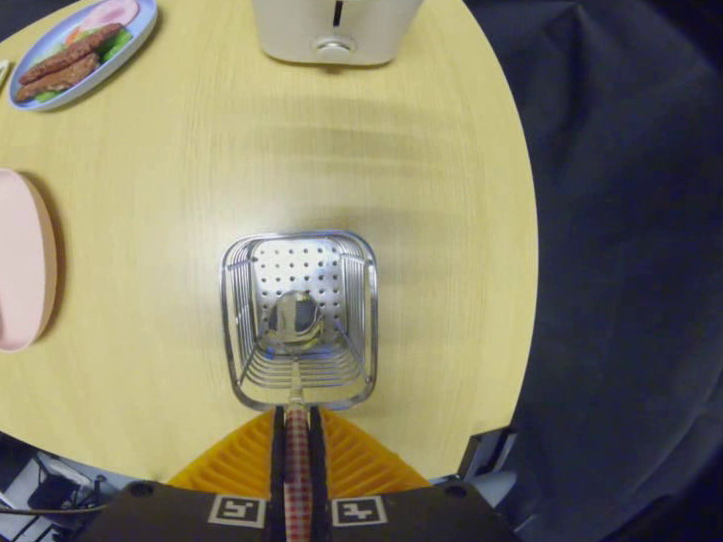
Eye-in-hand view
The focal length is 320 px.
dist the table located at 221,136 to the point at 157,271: 14.2 centimetres.
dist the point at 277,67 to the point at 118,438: 46.2 centimetres.
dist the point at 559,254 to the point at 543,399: 40.2 centimetres.
